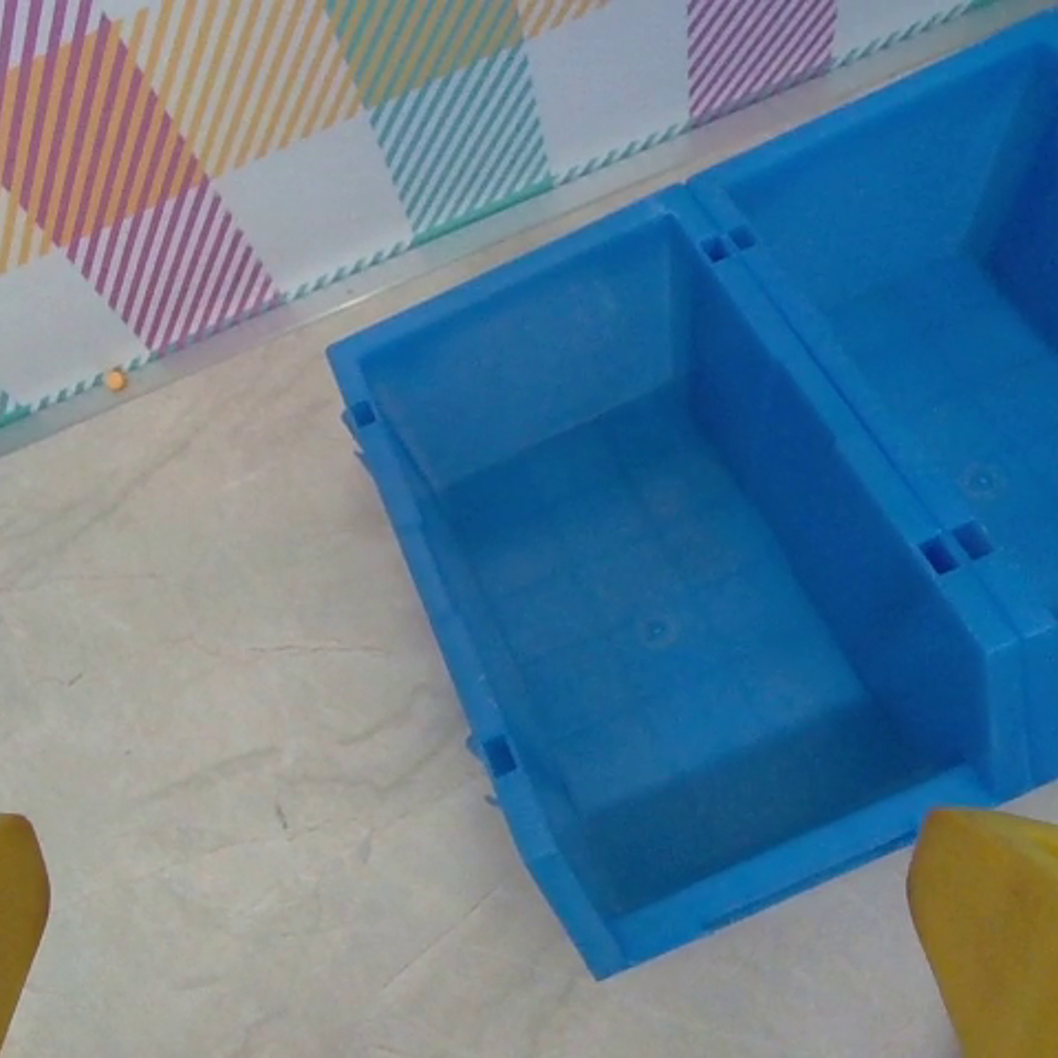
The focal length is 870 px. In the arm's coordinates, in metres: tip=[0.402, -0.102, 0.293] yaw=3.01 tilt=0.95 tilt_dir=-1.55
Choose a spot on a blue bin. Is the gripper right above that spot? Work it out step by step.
Blue bin: pixel (728, 651)
Going straight down, the gripper lands at: (608, 936)
Gap right in the picture ≈ 0.054 m
Gap up in the picture ≈ 0.110 m
Picture right, in the arm's axes = (cos(yaw), sin(yaw)) = (cos(3.01), sin(3.01)) = (-0.991, 0.131)
Picture up, in the arm's axes = (-sin(yaw), cos(yaw)) = (-0.131, -0.991)
Move = gap right · picture right + gap up · picture up = 0.054 · (-0.991, 0.131) + 0.110 · (-0.131, -0.991) = (-0.068, -0.102) m
Goal = tip + move = (0.402, -0.102) + (-0.068, -0.102) = (0.334, -0.204) m
Distance to move = √((-0.068)² + (-0.102)²) = 0.123 m
Lined up (within 0.02 m)? 0.123 ≥ 0.02, so no
